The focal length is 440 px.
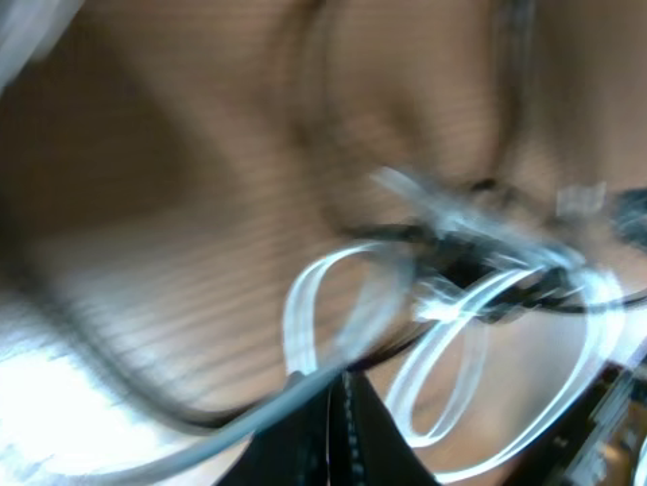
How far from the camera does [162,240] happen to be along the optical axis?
0.120 metres

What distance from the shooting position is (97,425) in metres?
0.120

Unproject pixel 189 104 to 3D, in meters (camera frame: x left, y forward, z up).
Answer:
(0.036, 0.117, 0.037)

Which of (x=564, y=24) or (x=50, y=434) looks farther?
(x=564, y=24)

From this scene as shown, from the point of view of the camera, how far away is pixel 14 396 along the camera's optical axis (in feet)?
0.344

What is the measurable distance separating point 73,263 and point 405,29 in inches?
5.39

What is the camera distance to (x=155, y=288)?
0.401 ft

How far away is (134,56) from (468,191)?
0.161 metres

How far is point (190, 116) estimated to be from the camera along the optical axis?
11.8 cm

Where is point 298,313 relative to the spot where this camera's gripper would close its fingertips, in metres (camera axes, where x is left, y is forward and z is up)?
(0.009, 0.064, 0.008)

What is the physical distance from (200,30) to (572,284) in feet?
1.068

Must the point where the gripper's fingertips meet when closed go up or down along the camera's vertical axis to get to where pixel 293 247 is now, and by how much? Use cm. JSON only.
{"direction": "up", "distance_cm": 3.2}

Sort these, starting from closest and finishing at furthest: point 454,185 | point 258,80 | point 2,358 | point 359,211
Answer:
point 2,358, point 258,80, point 359,211, point 454,185

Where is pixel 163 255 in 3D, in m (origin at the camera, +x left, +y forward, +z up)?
(0.044, 0.122, -0.004)

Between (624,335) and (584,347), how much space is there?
0.429 ft

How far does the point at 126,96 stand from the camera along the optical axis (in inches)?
4.19

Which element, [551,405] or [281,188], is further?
[551,405]

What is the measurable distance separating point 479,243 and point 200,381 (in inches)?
6.11

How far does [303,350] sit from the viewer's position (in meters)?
0.164

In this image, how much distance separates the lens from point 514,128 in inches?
9.11

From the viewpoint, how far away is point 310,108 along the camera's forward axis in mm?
143

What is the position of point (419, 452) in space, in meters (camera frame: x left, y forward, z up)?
(-0.053, 0.238, -0.115)

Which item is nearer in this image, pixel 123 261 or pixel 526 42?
pixel 123 261

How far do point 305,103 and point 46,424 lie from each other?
115 mm

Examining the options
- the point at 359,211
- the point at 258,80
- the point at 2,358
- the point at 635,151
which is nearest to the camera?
the point at 2,358

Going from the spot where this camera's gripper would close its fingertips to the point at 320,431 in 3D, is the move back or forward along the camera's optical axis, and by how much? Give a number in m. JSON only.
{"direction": "back", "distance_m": 0.021}

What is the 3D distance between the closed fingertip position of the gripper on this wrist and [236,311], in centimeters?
5.6
